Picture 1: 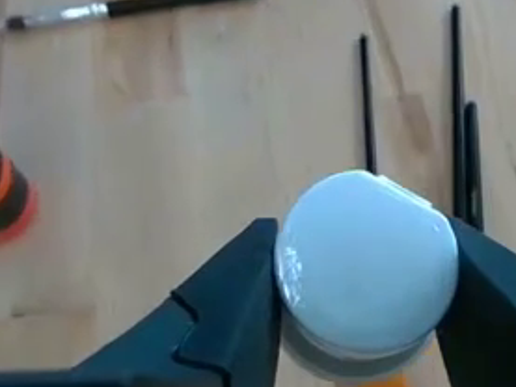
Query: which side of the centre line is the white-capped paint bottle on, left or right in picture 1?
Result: right
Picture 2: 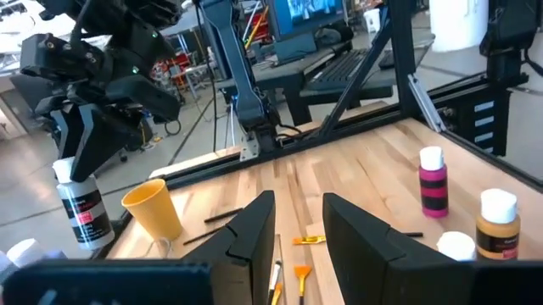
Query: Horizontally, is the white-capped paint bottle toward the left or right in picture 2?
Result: left
